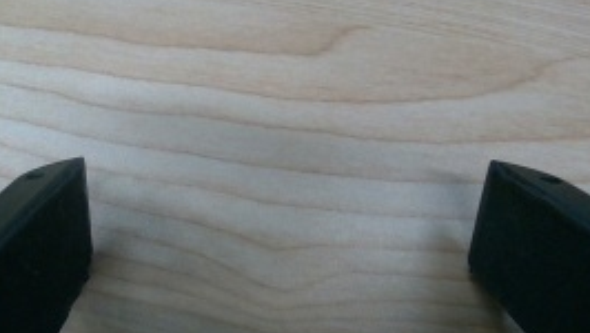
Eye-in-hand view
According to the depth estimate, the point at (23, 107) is 4.4 in from the camera.
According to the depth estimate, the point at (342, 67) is 5.0 in from the camera.
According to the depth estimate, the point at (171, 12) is 5.2 in from the camera.
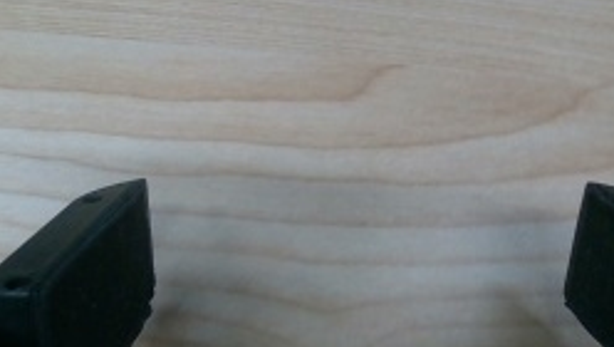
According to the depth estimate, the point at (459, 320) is 4.2 in from the camera.
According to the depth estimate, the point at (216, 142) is 5.0 in from the camera.
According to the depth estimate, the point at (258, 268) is 4.4 in from the camera.
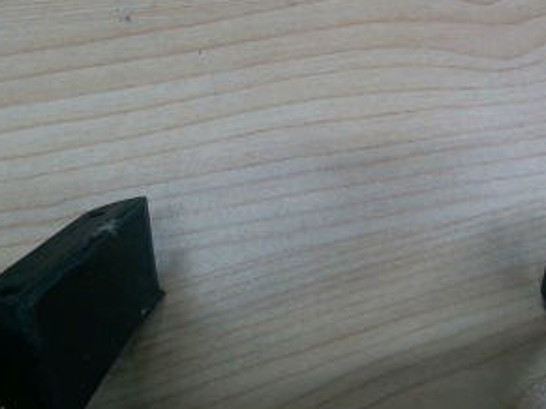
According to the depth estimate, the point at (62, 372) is 2.6 in from the camera.
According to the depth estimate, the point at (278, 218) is 4.3 in from the camera.
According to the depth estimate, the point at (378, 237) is 4.1 in from the camera.
